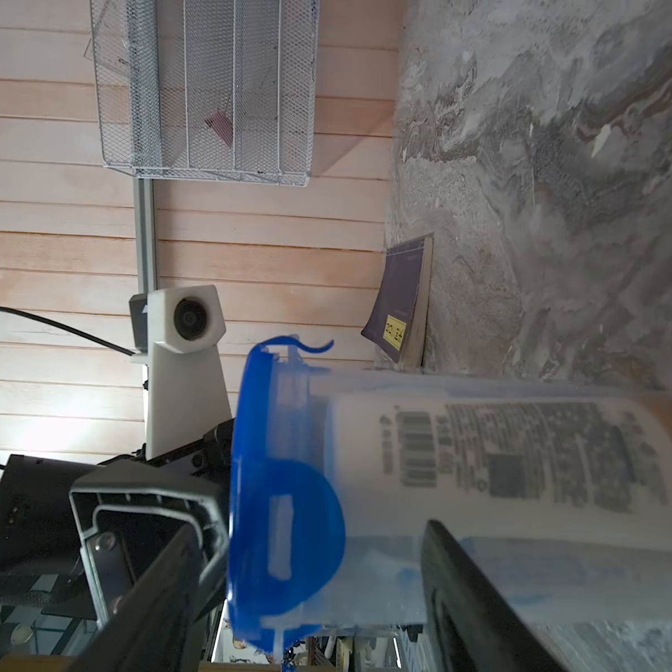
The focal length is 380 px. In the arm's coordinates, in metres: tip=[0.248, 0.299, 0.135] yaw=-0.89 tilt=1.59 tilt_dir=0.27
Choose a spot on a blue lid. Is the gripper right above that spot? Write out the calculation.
Blue lid: at (247, 419)
Spot straight below the gripper: (485, 555)
Gap right in the picture ~ 0.027 m (as if seen from straight overhead; perspective puts the point's pixel left of the landing spot)
Gap up in the picture ~ 0.008 m
Picture right, in the arm's axes = (cos(yaw), sin(yaw)) = (cos(-0.89), sin(-0.89)) = (0.629, -0.777)
Picture up, in the arm's axes = (-sin(yaw), cos(yaw)) = (0.777, 0.629)
Move = gap right * picture right + gap up * picture up = 0.027 * (0.629, -0.777) + 0.008 * (0.777, 0.629) = (0.023, -0.016) m
Goal = tip + move = (0.248, 0.299) + (0.023, -0.016) = (0.271, 0.283) m
Length of the move = sqrt(0.023**2 + (-0.016)**2) = 0.028 m
Lined up (within 0.02 m)? 0.028 >= 0.02, so no
